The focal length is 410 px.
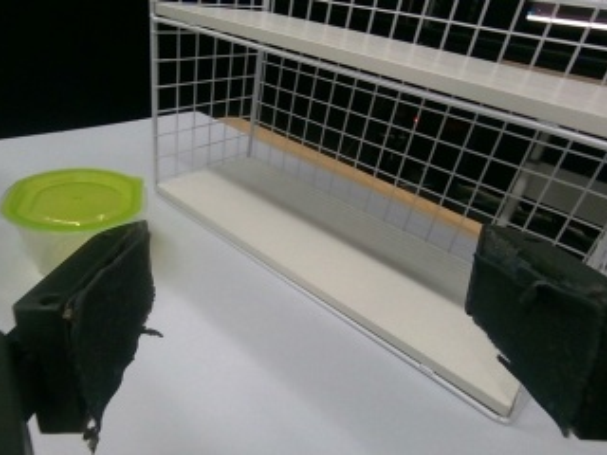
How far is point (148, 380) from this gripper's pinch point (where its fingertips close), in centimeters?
20.3

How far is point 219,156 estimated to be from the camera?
23.07 inches

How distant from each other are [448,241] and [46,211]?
0.402m

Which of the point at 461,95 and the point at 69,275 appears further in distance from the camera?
the point at 461,95

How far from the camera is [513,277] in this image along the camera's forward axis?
0.266 feet

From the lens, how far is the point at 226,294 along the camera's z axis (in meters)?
0.346

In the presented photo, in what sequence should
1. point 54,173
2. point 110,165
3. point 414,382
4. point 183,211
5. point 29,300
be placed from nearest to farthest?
point 29,300 < point 414,382 < point 54,173 < point 183,211 < point 110,165

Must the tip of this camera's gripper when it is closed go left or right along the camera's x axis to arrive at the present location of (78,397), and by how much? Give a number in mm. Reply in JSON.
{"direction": "left", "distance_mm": 35}

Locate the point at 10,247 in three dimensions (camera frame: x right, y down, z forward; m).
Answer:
(-0.261, 0.018, 0.343)

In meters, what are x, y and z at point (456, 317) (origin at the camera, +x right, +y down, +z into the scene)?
(0.125, 0.074, 0.350)

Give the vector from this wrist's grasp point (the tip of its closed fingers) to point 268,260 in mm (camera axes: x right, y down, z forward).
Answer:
(-32, 22, 269)

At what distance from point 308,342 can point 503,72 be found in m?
0.244

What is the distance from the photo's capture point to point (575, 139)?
217mm

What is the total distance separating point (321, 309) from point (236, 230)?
0.120m

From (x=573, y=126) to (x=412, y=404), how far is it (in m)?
0.194

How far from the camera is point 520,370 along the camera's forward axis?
0.081 m

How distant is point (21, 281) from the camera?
0.313 meters

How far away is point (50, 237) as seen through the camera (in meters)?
0.281

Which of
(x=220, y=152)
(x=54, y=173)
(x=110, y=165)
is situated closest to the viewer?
(x=54, y=173)

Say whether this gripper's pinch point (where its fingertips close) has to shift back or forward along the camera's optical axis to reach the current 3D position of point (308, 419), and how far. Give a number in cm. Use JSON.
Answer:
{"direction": "forward", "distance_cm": 14.9}

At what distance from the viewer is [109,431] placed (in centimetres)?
22.9

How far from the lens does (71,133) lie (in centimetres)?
57.2

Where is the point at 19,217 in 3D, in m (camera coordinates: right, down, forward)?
(-0.208, -0.008, 0.283)

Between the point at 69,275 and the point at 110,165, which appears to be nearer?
the point at 69,275

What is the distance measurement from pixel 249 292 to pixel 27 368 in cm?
29.6

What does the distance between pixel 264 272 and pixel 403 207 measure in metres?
0.236

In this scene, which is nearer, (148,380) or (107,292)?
(107,292)
